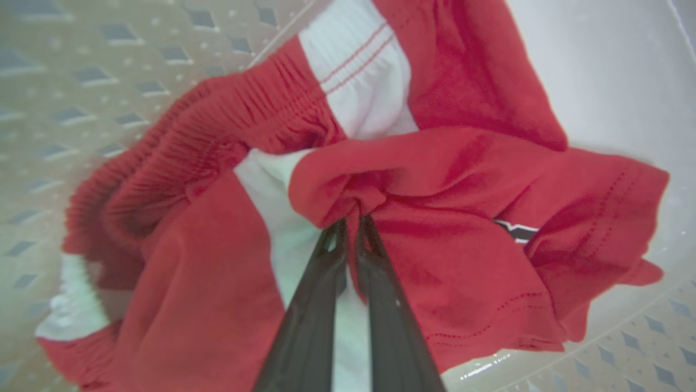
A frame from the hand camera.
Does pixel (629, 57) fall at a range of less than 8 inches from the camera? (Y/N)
Y
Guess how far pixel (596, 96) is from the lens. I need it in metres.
0.119
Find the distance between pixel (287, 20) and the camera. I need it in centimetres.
10.6
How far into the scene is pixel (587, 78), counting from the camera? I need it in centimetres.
11.7
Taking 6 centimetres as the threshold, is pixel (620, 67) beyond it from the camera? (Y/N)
Y
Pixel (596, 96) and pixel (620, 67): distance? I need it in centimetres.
1.5
